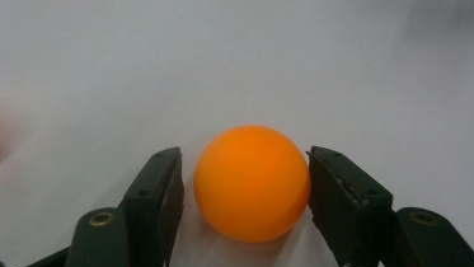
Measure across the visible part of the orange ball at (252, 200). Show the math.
Physical size ~ 3.8 cm
Edges: (252, 126), (252, 242)
Apparent size = 242 - 126 = 116 px
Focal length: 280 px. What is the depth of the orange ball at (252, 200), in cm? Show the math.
Depth = focal length * physical size / apparent size = 280 * 3.8 / 116 = 9.2 cm
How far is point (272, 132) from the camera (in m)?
0.081
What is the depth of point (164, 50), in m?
0.166
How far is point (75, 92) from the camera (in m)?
0.142
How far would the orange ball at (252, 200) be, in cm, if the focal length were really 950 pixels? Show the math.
Depth = focal length * physical size / apparent size = 950 * 3.8 / 116 = 31.1 cm
